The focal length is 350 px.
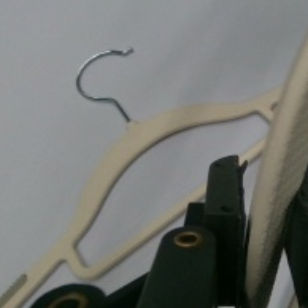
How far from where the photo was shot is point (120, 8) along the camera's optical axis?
12.23 inches

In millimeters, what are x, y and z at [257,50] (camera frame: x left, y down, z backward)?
(-77, -78, -250)

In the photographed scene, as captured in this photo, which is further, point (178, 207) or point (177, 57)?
point (177, 57)

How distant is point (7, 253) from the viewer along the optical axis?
0.757 feet

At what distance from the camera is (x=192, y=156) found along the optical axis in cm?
22.4

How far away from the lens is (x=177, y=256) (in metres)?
0.068

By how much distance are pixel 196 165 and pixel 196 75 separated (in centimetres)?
7.4

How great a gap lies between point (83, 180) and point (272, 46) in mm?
165

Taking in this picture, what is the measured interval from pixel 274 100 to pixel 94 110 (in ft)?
0.423

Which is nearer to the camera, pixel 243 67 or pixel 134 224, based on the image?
pixel 134 224

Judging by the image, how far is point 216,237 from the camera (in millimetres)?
77

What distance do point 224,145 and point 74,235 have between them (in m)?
0.109

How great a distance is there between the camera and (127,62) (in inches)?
10.98

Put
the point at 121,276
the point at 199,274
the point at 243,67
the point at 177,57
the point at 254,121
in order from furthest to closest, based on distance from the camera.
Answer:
the point at 177,57 → the point at 243,67 → the point at 254,121 → the point at 121,276 → the point at 199,274

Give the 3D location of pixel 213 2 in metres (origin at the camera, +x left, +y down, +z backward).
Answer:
(-0.050, -0.126, -0.285)

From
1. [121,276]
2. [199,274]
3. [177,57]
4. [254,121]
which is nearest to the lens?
[199,274]

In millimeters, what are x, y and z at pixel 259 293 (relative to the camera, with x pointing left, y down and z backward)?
(-26, 35, -82)

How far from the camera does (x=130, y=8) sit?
1.008ft

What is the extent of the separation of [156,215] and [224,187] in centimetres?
12.8

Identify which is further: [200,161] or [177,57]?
[177,57]

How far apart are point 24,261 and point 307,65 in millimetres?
211

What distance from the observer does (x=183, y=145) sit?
0.230m

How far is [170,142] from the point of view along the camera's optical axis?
0.769 ft
